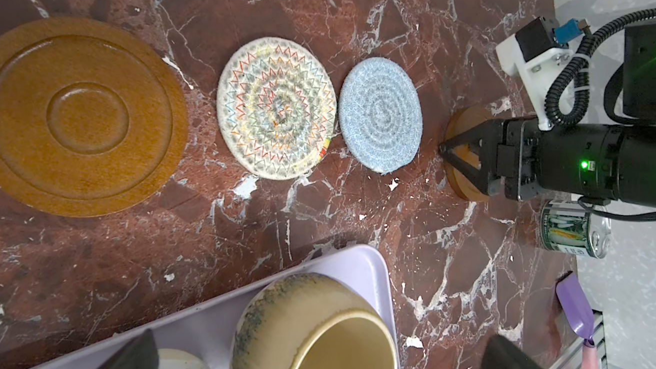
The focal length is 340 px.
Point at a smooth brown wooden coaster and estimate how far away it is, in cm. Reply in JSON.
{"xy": [73, 113], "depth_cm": 19.7}
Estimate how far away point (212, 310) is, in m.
0.24
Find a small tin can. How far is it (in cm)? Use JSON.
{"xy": [573, 233], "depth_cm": 46.9}
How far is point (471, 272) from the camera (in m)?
0.41
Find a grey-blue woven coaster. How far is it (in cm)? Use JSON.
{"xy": [381, 115], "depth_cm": 32.9}
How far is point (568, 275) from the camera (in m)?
0.55
